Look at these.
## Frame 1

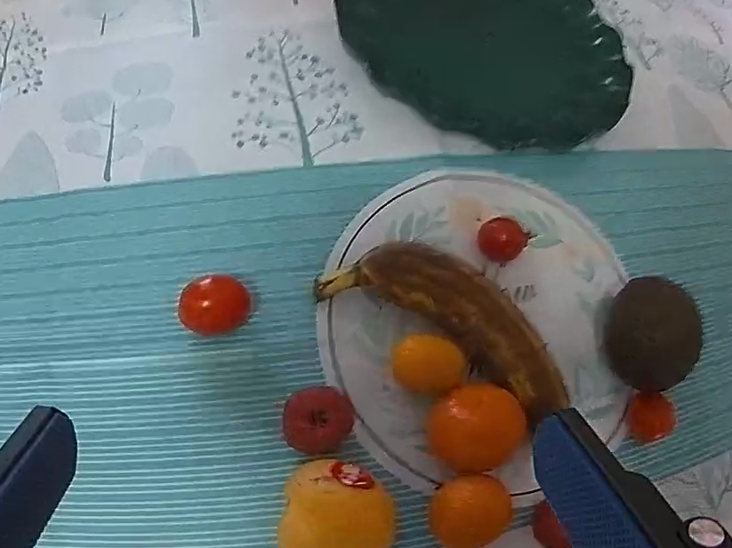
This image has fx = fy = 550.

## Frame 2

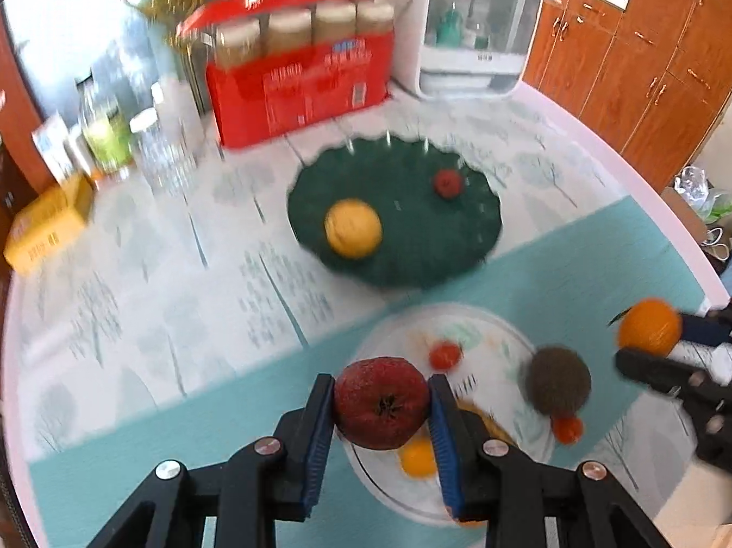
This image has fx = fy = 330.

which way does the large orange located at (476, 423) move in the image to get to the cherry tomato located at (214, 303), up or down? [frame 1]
Up.
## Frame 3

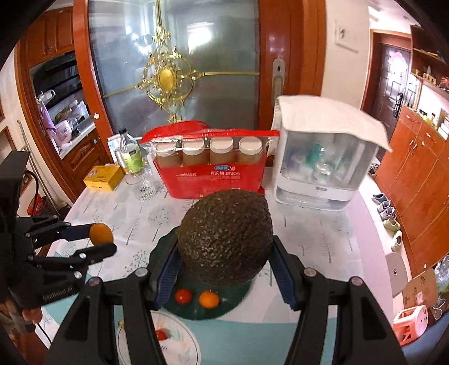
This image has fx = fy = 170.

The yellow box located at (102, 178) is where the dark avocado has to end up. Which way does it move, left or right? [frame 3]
Left.
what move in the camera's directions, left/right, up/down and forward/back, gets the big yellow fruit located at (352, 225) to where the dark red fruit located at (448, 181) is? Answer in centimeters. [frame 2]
Right: 10.8 centimetres / up: 7.1 centimetres / forward: 6.9 centimetres.
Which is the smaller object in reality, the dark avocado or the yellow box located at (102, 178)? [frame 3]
The dark avocado.
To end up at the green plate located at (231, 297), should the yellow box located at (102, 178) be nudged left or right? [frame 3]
Right.
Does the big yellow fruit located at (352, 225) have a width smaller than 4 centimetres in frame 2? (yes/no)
No.
